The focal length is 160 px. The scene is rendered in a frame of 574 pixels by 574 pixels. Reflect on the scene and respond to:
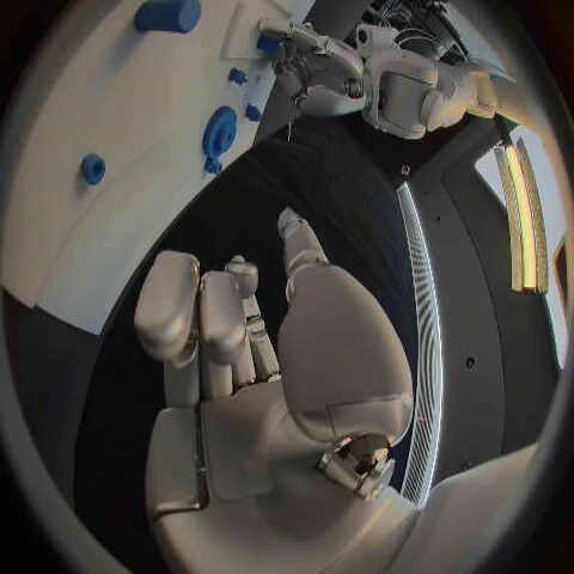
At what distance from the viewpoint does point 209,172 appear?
200mm

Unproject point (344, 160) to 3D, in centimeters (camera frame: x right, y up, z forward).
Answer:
(61.4, 99.9, 133.6)

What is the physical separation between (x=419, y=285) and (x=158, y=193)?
6.398 feet

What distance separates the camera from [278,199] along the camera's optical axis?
2.538 feet

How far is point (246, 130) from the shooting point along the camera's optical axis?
0.802 feet

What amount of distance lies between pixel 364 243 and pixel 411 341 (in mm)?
851

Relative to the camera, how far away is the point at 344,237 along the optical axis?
3.189 feet

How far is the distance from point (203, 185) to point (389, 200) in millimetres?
2240

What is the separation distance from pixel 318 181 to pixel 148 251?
1.079 meters

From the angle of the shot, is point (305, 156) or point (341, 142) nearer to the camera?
point (305, 156)

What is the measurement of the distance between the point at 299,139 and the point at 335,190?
1.446 feet

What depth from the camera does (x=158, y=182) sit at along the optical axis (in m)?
0.122

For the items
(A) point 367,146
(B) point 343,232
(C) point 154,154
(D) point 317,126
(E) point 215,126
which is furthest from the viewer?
(A) point 367,146

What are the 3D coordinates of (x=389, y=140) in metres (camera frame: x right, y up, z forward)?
(1.622, 1.789, 1.737)

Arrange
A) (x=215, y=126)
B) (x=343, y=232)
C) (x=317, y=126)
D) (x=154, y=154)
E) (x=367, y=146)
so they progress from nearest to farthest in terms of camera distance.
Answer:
(x=154, y=154)
(x=215, y=126)
(x=343, y=232)
(x=317, y=126)
(x=367, y=146)

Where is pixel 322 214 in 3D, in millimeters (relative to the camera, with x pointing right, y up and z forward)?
(237, 348, 916)

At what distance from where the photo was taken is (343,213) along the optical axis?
103.8 centimetres

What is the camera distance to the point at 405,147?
1.696m

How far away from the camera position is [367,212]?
1245 millimetres

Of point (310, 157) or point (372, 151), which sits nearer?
point (310, 157)

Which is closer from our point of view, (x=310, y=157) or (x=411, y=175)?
(x=310, y=157)

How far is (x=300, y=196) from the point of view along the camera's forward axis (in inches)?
34.00

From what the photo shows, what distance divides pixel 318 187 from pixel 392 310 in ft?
3.010
